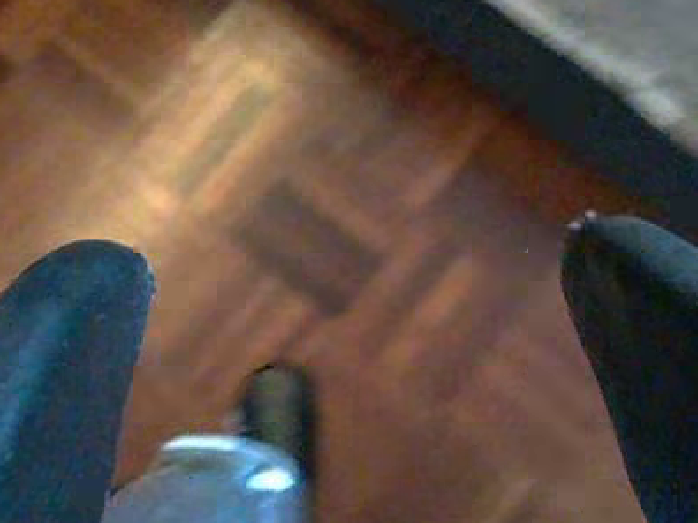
From the camera's viewpoint, the closer of pixel 212,144 and pixel 608,371 is pixel 608,371.
Along the camera's viewing axis, pixel 117,115 is six hundred thirty-four millimetres out.
The segment joining pixel 212,144 and pixel 112,396 has a length of five hundred sixty-four millimetres.
The distance separating pixel 50,60 and pixel 608,371 is roughly six hundred forty-eight millimetres.
The additional distance from the camera to pixel 373,327, beyond pixel 112,396, is five hundred fifty-two millimetres.
Out of pixel 50,60 and pixel 660,92, the one further from the camera is pixel 50,60.
Between pixel 117,115 and pixel 660,92, the distance is four hundred forty-seven millimetres.
